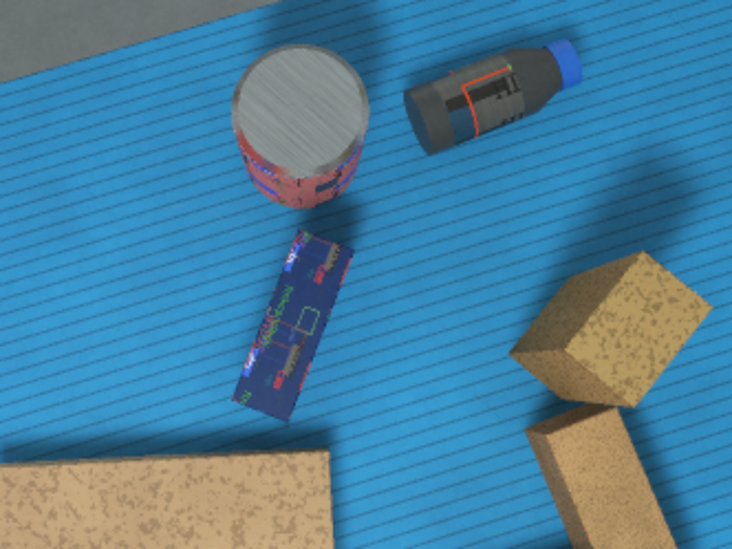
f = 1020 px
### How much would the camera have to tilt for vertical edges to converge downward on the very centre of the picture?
around 6°

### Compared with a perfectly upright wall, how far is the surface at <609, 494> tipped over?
around 90°

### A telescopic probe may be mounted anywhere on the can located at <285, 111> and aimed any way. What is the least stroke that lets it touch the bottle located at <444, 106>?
around 34 mm

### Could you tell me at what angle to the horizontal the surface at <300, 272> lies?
around 0°

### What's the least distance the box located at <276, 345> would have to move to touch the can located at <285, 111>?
around 21 mm

